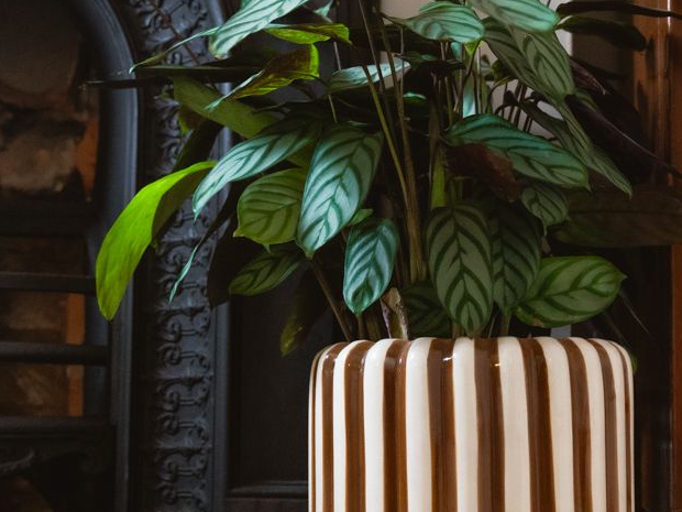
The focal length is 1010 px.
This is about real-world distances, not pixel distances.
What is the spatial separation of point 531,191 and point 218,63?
0.37 m

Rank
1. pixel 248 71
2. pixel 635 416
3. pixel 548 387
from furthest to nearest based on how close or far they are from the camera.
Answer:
pixel 635 416 → pixel 248 71 → pixel 548 387

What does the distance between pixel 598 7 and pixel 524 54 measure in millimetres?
249

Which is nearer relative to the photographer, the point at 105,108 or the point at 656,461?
the point at 656,461

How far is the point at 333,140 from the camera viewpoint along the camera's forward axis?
84cm

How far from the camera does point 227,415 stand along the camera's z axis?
1.17 m

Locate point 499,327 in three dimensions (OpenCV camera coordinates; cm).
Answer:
(14, 6, 89)

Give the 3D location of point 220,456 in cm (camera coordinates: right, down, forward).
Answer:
(-13, 23, 116)

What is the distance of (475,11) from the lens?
2.22 ft

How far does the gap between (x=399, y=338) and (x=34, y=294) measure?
26.8 inches

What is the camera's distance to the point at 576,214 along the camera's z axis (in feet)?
2.85

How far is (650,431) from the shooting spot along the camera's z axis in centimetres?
101

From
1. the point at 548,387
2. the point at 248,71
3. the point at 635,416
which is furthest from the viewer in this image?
the point at 635,416

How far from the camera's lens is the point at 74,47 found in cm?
136

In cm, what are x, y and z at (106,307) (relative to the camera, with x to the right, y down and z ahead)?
(-21, 5, 96)

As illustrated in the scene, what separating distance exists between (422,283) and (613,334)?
0.73 feet

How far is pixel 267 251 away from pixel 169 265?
28cm

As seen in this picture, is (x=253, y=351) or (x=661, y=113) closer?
(x=661, y=113)

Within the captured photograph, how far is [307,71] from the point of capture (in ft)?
2.83

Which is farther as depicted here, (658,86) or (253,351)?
(253,351)

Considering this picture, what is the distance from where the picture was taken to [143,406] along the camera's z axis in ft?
3.94

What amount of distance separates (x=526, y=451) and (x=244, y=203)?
0.30 meters

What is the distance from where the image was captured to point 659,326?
0.96 metres
